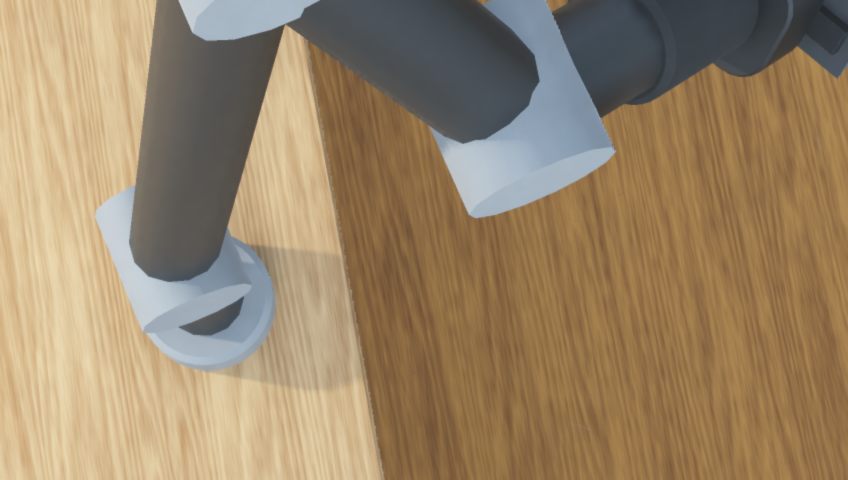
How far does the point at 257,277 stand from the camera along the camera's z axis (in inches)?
48.99

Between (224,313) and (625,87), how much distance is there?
430 millimetres

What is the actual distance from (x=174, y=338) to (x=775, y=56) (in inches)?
18.54

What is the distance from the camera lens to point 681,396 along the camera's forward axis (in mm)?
1958

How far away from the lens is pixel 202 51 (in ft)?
2.412

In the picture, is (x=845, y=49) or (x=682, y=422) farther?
(x=682, y=422)

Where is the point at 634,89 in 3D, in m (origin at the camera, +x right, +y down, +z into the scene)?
(0.083, -0.059, 0.836)

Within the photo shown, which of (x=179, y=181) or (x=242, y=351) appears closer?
(x=179, y=181)

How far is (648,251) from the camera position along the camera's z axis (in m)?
1.983

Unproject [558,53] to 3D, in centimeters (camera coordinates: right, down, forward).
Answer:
(5.0, -7.0, 79.3)

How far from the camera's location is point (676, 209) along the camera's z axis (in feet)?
6.529

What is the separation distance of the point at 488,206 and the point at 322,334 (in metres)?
0.484

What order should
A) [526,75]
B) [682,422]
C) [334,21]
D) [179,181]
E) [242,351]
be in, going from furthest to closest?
[682,422] > [242,351] > [179,181] > [526,75] > [334,21]

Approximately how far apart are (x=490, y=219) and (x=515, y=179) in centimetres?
121.3

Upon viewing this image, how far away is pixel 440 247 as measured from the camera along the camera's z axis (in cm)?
198.4

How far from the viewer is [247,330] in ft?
4.063

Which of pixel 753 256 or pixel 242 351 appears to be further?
pixel 753 256

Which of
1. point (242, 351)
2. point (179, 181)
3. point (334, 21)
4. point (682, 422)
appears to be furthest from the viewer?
point (682, 422)

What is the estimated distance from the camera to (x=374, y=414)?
195.5 cm

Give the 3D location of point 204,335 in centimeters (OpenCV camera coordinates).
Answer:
(-12.8, 5.6, 123.8)

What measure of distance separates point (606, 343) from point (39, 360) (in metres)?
0.803

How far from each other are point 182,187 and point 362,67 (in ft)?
0.635

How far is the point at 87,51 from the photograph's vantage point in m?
1.306
